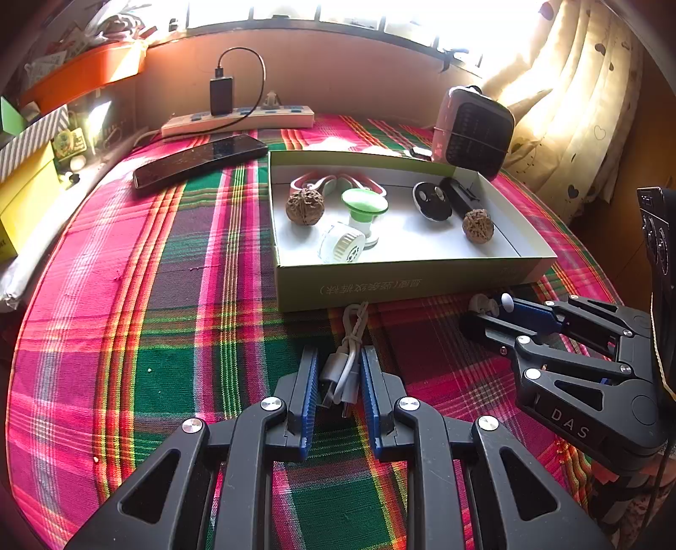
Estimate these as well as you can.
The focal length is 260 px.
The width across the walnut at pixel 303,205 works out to 3 cm.
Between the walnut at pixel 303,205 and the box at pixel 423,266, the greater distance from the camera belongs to the walnut.
